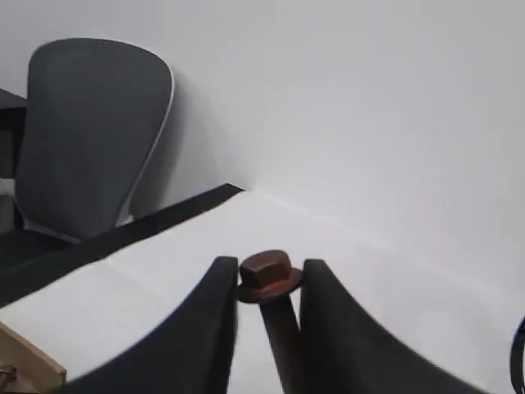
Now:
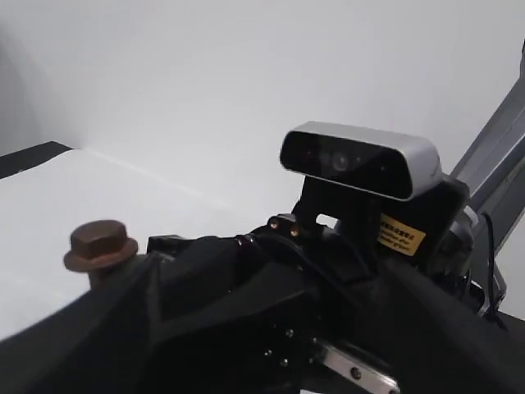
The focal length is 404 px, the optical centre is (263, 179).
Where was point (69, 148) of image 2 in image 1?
[241, 190]
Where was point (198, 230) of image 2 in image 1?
[364, 277]
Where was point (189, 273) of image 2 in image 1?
moved
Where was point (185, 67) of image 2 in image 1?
[350, 111]
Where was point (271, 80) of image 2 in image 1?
[446, 118]
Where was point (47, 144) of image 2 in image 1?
[223, 186]
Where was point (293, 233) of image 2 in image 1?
moved
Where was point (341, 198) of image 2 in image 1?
moved
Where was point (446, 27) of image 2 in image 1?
out of view
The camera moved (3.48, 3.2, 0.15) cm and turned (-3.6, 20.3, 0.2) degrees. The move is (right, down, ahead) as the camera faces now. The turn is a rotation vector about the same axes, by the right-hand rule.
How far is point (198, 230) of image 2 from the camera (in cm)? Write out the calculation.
Match in image 1: (364, 277)
Lens distortion: small
With the camera's turn undone = (364, 277) rotated by (3.6, -20.3, -0.2) degrees = (219, 248)
Disparity in x = 219 - 198 = 21 px
Pixels from centre = 219 - 263 = -44 px
Depth = (focal length * move right - pixels from centre * move ahead) / disparity = (404 * 3.48 - (-44) * 0.15) / 21 = (1405.92 - (-6.6)) / 21 = 1412.52 / 21 = 67.3 cm
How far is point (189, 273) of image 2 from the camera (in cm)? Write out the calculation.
Match in image 1: it moved, so can't triangulate
Estimated depth ~ 15.8 cm
